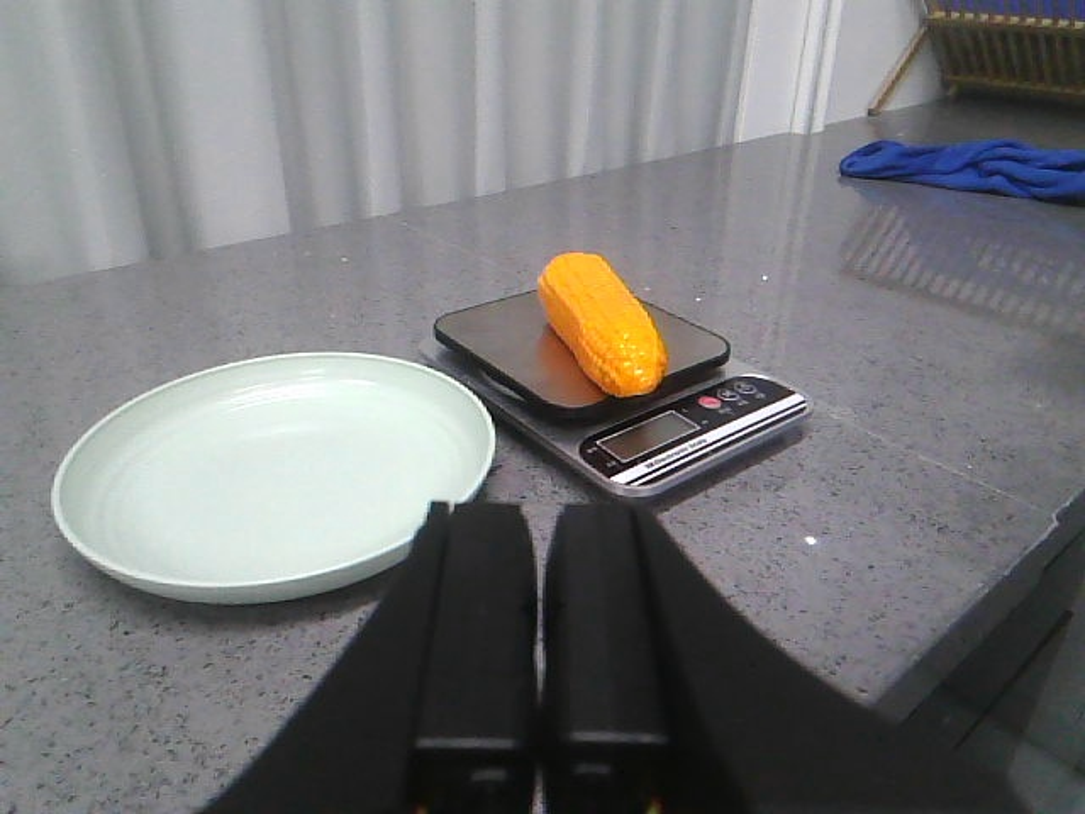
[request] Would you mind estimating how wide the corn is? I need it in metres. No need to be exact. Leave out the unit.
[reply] 0.04
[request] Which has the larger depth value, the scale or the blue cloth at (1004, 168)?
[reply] blue cloth
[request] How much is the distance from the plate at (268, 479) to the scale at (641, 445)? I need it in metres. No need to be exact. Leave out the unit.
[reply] 0.19
